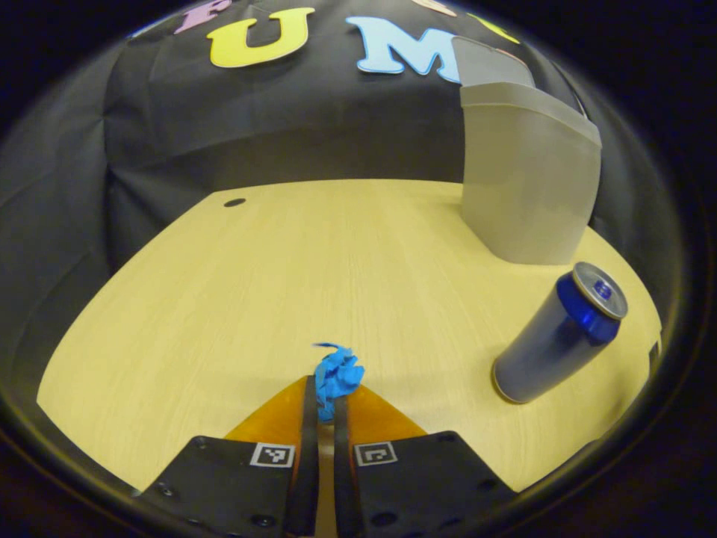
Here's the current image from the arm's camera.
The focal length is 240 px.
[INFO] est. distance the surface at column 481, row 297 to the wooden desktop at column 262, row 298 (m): 0.259
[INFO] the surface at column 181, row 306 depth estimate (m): 0.231
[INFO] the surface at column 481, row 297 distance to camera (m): 0.260
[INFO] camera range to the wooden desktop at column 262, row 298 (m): 0.253
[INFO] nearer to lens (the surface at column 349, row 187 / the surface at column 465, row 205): surface at column 465, row 205
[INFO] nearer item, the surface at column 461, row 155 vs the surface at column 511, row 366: surface at column 511, row 366
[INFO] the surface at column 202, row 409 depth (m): 0.134
